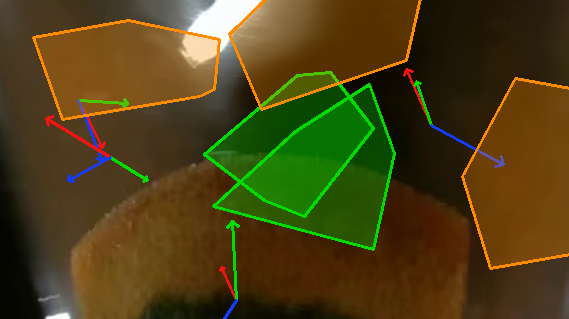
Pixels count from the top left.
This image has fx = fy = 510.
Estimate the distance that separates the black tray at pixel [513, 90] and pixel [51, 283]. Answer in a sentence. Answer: The estimated distance from pixel [51, 283] to the black tray at pixel [513, 90] is 14.3 cm.
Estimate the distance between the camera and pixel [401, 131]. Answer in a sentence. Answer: The distance between the camera and pixel [401, 131] comes out to 13.2 cm.
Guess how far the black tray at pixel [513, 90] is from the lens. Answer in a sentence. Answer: Along the camera's viewing axis, the black tray at pixel [513, 90] is 12.6 cm out.
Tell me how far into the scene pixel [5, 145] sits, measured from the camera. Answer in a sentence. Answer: The picture puts pixel [5, 145] at a depth of 13.8 cm.
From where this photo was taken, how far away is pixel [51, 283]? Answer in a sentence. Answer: The picture puts pixel [51, 283] at a depth of 15.5 cm.
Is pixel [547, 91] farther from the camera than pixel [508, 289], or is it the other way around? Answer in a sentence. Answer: Comparing how far pixel [547, 91] and pixel [508, 289] are from the camera, the farther is pixel [508, 289].
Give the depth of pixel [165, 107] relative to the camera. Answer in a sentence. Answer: Pixel [165, 107] has a depth from the camera of 13.3 cm.
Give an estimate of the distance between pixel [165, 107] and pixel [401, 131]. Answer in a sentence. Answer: The Euclidean distance from pixel [165, 107] to pixel [401, 131] measures 6.1 cm.
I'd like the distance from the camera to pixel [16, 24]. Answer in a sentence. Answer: The estimated depth of pixel [16, 24] from the camera is 12.6 cm.
